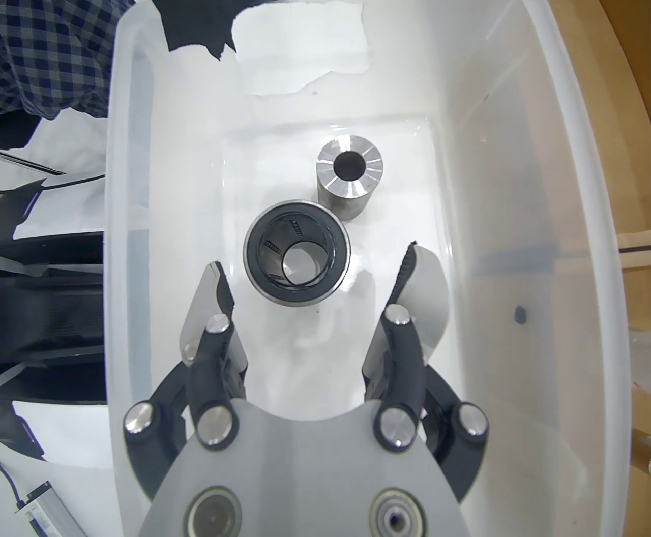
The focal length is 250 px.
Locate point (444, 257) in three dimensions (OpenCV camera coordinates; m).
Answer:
(0.096, -0.001, 0.178)

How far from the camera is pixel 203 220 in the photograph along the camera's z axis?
0.181 meters

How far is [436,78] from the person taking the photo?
15.3 cm

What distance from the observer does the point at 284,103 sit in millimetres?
169

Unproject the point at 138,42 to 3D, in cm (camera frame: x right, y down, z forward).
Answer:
(-8.4, -10.3, 10.6)

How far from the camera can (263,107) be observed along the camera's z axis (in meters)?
0.171

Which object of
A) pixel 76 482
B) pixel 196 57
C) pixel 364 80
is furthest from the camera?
pixel 76 482

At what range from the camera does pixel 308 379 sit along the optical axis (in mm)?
175

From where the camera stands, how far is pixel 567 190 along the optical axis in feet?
0.295

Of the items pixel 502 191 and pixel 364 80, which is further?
pixel 364 80

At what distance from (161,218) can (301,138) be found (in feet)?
0.397

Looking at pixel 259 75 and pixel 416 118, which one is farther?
pixel 416 118

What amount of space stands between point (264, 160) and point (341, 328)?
0.142 metres

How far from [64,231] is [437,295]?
61.3 centimetres

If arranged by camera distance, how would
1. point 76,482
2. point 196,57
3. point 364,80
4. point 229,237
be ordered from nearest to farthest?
point 196,57 → point 364,80 → point 229,237 → point 76,482

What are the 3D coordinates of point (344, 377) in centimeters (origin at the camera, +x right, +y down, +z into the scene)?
(2.0, 8.5, 17.4)

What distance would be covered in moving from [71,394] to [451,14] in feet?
2.349

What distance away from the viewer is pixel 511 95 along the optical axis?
11.2 centimetres

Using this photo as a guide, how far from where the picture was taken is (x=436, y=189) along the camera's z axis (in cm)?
18.3

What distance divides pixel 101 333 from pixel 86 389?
0.109 meters

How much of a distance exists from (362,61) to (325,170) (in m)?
0.071

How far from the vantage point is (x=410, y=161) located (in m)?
0.186
